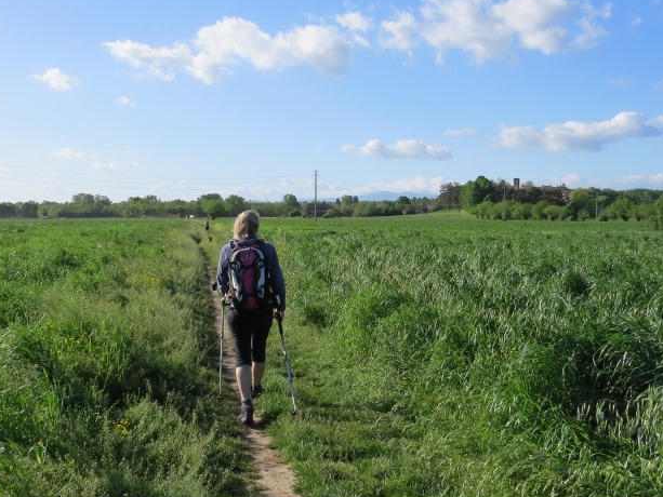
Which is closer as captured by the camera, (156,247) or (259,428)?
(259,428)

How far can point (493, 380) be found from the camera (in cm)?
666

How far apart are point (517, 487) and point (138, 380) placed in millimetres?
4355

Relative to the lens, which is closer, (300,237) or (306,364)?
(306,364)

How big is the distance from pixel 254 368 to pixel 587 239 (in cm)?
2974

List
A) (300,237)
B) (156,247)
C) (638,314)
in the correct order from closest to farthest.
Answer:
1. (638,314)
2. (156,247)
3. (300,237)

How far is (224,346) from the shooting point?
10.4 metres

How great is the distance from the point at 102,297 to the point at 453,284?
654cm

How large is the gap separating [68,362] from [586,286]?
9410 millimetres

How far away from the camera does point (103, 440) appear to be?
17.0 feet

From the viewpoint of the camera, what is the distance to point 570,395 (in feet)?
20.5

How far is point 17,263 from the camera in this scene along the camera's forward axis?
15.2 meters

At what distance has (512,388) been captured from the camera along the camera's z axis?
6.10 m

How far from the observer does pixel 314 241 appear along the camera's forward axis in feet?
83.2

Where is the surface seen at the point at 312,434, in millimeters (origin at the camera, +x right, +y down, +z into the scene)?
(-228, 1984, 6405)

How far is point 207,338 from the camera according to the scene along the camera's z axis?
1047 centimetres

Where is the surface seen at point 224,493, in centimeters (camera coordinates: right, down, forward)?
(-91, 207, 498)

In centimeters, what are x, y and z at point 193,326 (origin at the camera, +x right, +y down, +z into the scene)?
(-245, 139, 1034)

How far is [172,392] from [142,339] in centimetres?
145

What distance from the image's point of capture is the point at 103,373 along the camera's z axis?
685 cm

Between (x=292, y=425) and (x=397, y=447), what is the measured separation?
115 centimetres

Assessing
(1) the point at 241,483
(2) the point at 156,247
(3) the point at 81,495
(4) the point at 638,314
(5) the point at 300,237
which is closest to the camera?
(3) the point at 81,495

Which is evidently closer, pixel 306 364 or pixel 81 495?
pixel 81 495
